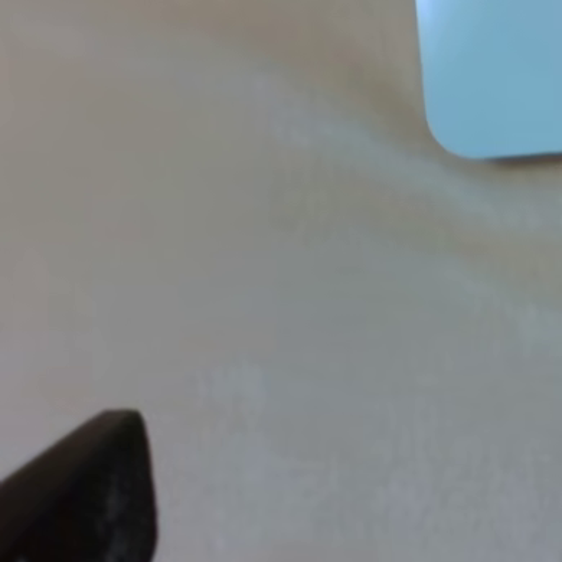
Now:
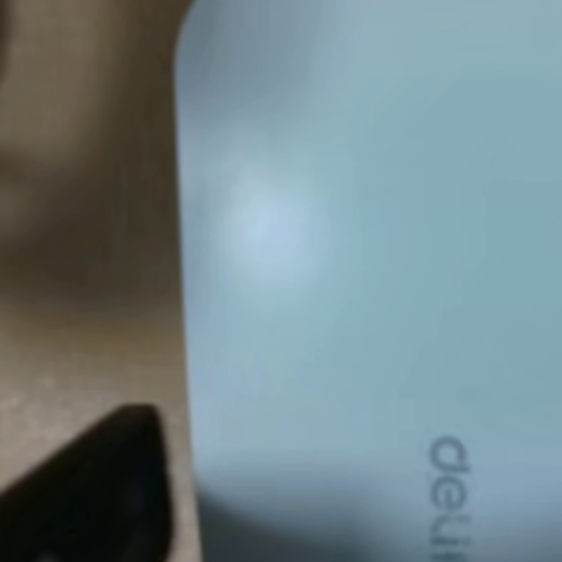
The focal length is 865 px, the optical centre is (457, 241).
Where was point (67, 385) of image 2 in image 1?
out of view
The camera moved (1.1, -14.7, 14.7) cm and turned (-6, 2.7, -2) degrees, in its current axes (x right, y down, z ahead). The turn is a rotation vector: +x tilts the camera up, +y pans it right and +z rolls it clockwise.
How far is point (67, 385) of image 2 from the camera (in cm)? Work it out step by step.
In image 1: out of view, so can't triangulate
Depth ≈ 13.0 cm
